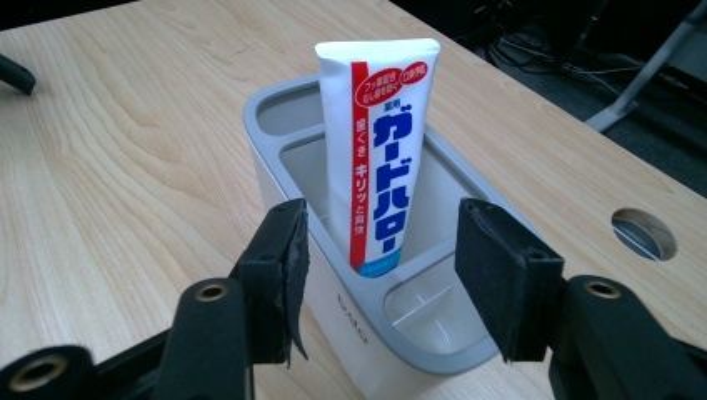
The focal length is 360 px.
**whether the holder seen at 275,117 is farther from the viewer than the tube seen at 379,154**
Yes.

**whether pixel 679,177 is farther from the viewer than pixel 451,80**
Yes.

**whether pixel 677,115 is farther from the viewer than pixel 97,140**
Yes.

